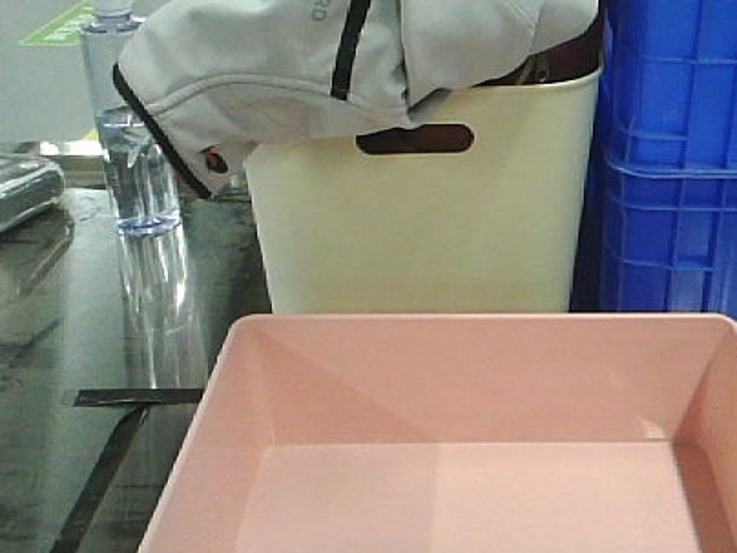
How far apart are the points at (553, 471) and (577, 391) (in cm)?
5.5
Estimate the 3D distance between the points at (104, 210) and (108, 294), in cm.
15.8
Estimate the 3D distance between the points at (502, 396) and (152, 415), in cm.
25.7
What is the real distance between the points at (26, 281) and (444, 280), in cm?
41.7
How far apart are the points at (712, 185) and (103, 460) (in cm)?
45.7
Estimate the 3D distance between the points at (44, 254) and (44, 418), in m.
0.249
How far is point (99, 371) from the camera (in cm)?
69.5
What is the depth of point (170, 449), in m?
0.620
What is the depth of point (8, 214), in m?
0.833
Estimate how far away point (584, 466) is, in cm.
59.6
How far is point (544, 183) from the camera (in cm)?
61.3
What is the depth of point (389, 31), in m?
0.470
